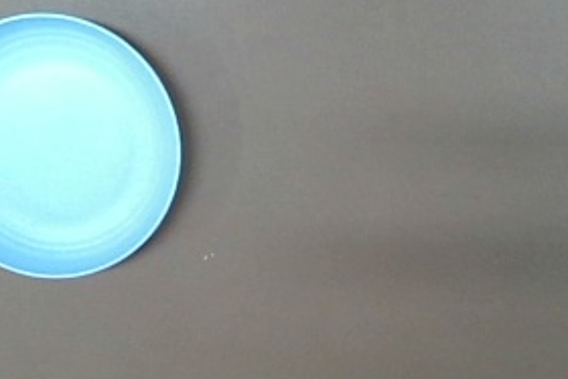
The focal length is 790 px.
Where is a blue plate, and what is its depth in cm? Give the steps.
Pixel: (49, 146)
Opposite edges: (49, 15), (49, 278)
Span in pixels = 278 - 15 = 263 px
Physical span: about 19.9 cm
Depth = focal length * physical span / span in pixels = 790 * 19.9 / 263 = 59.8 cm
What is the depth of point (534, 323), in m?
0.62
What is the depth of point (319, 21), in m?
0.58
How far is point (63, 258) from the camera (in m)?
0.61
